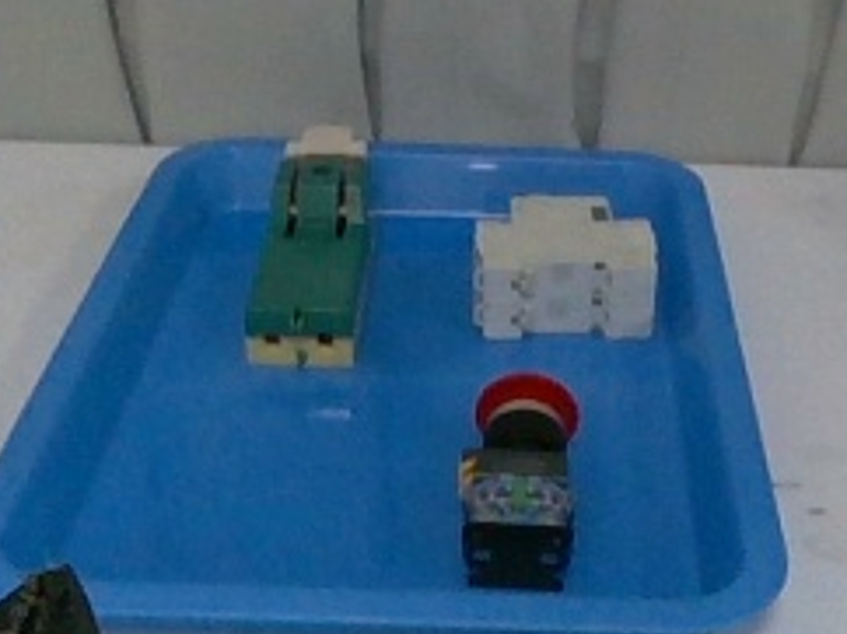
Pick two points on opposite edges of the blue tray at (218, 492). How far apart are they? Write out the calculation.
Physical size ≈ 26.2 cm
Opposite edges: (44, 374), (750, 408)
Size in the image = √((750 − 44)² + (408 − 374)²) = 707 px
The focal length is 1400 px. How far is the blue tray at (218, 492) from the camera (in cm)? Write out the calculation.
Distance from the camera = focal length × physical size / size in the image = 1400 × 26.2 / 707 = 51.9 cm
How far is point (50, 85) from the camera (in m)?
0.720
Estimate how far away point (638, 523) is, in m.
0.503
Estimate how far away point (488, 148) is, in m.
0.695
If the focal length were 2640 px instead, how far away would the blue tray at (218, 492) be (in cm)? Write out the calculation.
Distance from the camera = focal length × physical size / size in the image = 2640 × 26.2 / 707 = 97.8 cm
